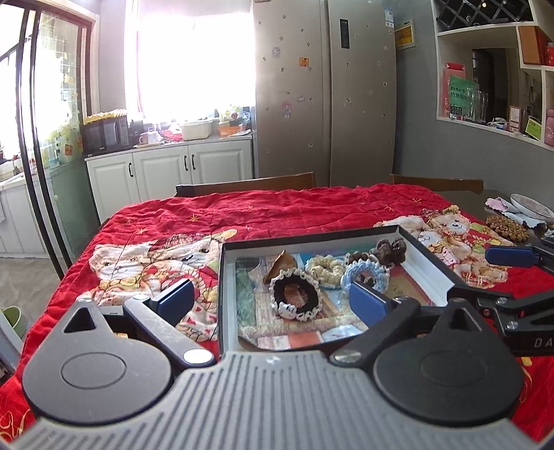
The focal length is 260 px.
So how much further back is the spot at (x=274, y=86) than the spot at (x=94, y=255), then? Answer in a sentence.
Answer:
Behind the spot at (x=94, y=255), at a greater camera distance, sits the spot at (x=274, y=86), by 35.8 inches.
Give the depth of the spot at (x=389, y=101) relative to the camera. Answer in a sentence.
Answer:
The range from the camera to the spot at (x=389, y=101) is 55.2 inches.
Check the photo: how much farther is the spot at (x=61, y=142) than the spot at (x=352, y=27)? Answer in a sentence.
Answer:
The camera's distance to the spot at (x=61, y=142) is greater than its distance to the spot at (x=352, y=27) by 10.1 inches.
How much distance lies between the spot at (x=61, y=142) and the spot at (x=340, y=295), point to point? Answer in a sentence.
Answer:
The Euclidean distance from the spot at (x=61, y=142) to the spot at (x=340, y=295) measures 86.3 inches.
